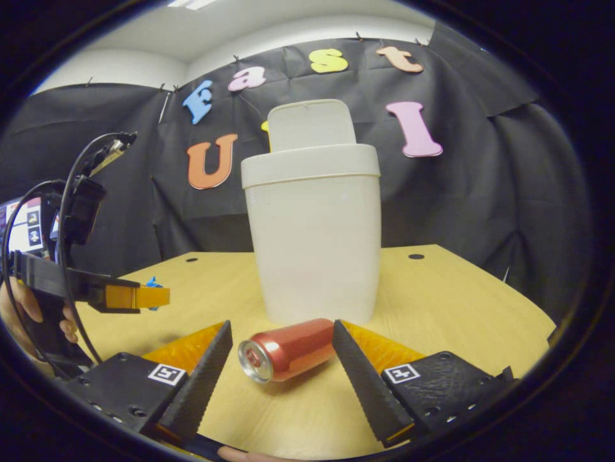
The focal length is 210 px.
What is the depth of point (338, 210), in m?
0.249
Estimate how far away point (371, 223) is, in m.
0.247
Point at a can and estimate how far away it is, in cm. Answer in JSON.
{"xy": [282, 351], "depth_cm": 14.9}
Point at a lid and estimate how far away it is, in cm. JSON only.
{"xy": [254, 360], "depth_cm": 16.1}
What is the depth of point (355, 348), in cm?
10.1
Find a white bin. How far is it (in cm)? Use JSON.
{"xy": [311, 185], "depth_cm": 24.8}
